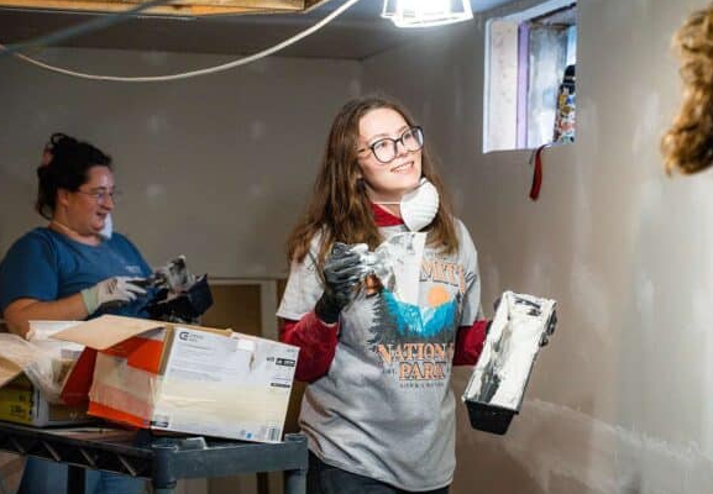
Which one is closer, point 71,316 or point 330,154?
point 330,154

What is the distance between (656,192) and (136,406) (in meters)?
1.41

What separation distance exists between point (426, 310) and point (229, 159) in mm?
2696

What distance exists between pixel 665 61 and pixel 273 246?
2.62 metres

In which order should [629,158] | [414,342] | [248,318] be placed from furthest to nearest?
[248,318]
[629,158]
[414,342]

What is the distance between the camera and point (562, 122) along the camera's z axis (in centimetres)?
384

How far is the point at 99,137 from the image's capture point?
5167 mm

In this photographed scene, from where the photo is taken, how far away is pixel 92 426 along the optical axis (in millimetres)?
2799

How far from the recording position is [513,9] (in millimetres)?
4090

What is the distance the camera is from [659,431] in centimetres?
306

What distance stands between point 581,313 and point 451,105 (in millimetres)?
1299

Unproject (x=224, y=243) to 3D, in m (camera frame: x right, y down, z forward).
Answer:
(-0.56, -0.01, 5.31)

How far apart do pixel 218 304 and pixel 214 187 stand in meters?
0.52

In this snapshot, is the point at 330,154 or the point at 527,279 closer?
the point at 330,154

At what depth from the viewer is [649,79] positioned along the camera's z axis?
10.3 feet

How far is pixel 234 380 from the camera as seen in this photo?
8.05 ft

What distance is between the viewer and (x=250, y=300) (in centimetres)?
522

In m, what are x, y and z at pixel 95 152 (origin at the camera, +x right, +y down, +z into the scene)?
(-0.80, -0.29, 3.82)

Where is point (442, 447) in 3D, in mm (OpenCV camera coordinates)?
(194, 452, 2790)

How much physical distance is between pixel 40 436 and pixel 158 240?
8.54ft

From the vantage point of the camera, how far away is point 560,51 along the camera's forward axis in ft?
13.3

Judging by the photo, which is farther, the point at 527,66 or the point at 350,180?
the point at 527,66

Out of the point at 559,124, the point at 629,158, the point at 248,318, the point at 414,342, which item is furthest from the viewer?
the point at 248,318
